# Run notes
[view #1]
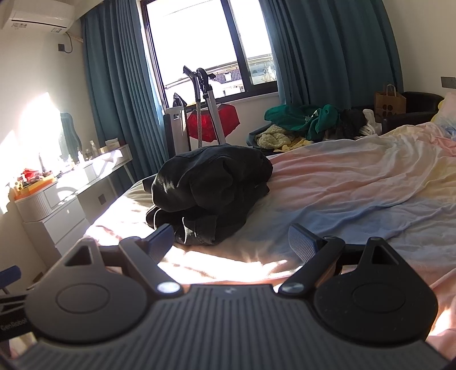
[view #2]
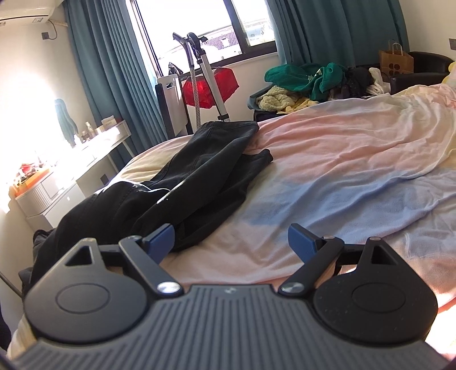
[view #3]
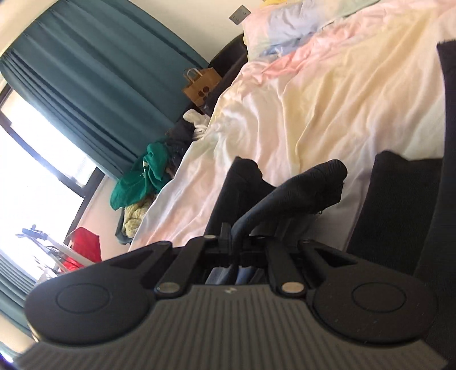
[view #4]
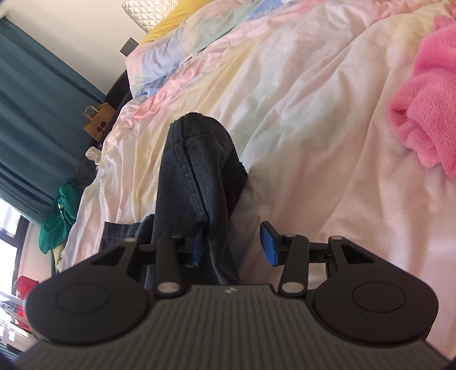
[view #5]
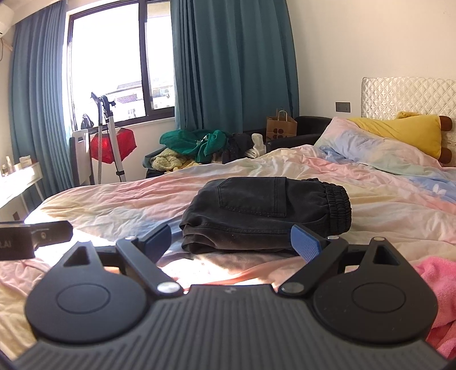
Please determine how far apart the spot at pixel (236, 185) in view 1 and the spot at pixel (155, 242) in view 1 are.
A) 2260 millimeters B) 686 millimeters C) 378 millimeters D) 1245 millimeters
C)
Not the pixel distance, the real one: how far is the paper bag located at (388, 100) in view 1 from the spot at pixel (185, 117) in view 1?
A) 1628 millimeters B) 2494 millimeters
A)
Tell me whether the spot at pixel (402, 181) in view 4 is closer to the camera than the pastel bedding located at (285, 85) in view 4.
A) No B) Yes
B)
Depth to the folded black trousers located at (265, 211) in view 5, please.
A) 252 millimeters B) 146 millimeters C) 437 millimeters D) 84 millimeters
C)
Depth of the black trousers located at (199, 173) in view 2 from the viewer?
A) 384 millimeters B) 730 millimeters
A)
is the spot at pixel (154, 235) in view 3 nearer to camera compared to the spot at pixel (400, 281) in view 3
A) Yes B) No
B)
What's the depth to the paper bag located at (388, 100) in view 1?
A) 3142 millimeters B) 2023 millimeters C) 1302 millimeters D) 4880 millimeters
C)
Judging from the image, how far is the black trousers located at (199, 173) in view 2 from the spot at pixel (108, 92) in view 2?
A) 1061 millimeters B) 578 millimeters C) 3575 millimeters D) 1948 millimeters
D)
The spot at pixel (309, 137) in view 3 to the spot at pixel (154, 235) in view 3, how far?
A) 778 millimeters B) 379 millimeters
B)
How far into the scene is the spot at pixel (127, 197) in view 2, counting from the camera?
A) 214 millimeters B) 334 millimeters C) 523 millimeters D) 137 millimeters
B)
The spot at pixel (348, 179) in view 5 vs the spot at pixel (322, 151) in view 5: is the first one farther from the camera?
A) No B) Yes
A)
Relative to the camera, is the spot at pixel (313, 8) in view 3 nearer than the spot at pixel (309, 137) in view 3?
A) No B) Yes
A)
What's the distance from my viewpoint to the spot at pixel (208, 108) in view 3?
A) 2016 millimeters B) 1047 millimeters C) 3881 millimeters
B)
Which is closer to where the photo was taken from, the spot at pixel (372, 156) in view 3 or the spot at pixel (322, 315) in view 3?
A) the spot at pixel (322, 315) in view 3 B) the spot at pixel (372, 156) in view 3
A)
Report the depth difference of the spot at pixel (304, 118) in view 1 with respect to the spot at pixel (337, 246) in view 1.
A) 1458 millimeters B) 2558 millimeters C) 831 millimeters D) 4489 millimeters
A)
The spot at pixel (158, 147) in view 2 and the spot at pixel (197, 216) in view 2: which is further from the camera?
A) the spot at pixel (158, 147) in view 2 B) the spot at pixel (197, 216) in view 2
A)
